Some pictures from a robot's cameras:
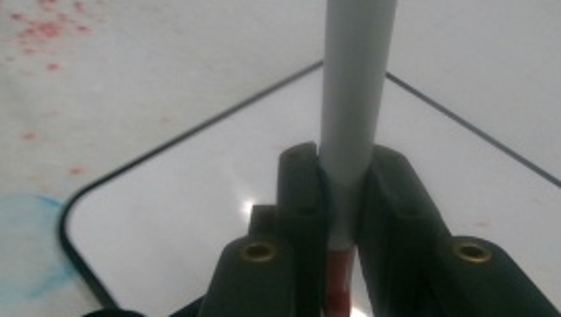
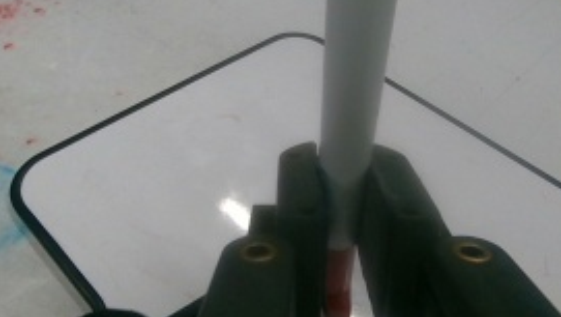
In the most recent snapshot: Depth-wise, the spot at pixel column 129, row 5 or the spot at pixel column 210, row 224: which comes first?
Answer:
For the spot at pixel column 129, row 5 versus the spot at pixel column 210, row 224, closer to the camera is the spot at pixel column 210, row 224.
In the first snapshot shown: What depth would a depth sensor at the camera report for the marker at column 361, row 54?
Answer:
The marker at column 361, row 54 appears at a camera distance of 0.073 m.
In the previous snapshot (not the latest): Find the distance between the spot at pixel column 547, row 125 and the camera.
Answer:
The camera is separated from the spot at pixel column 547, row 125 by 0.208 m.
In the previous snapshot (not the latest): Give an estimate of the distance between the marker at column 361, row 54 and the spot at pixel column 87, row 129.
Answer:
The real-world distance between the marker at column 361, row 54 and the spot at pixel column 87, row 129 is approximately 0.149 m.
